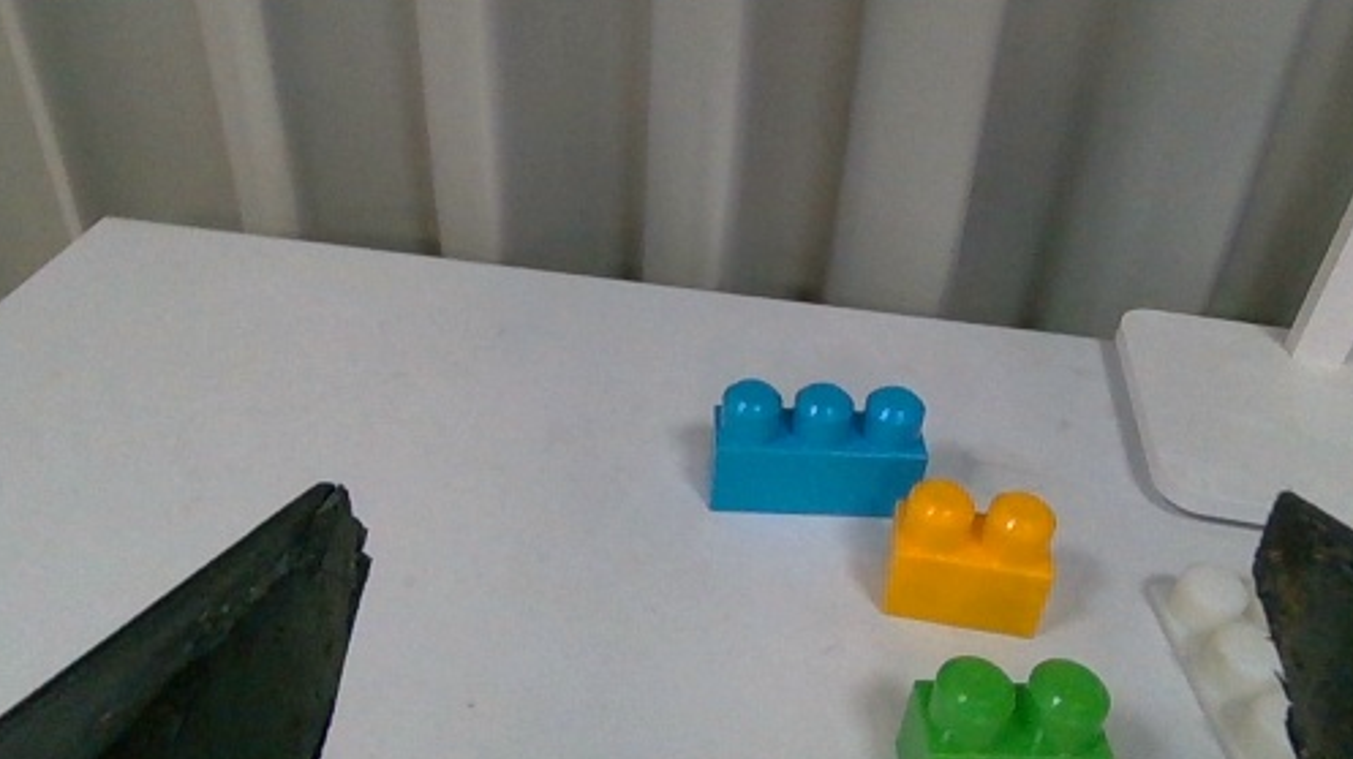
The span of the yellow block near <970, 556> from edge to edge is 66mm.
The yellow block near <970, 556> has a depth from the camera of 439mm.
